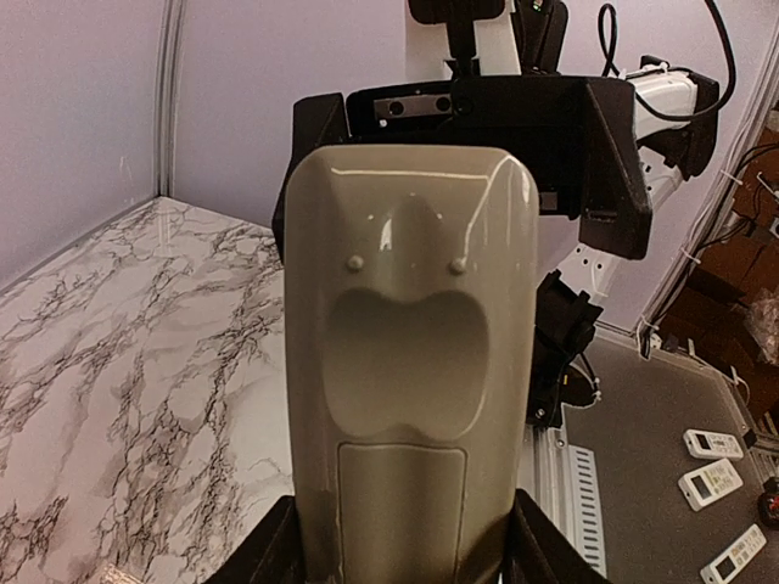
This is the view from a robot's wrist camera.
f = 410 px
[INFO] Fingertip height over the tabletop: 25.5 centimetres
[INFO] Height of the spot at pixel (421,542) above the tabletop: 26.6 centimetres
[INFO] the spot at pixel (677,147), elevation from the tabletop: 35.3 centimetres
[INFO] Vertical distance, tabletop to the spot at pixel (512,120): 33.4 centimetres
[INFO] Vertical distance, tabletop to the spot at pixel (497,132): 32.8 centimetres
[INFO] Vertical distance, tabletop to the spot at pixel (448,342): 30.3 centimetres
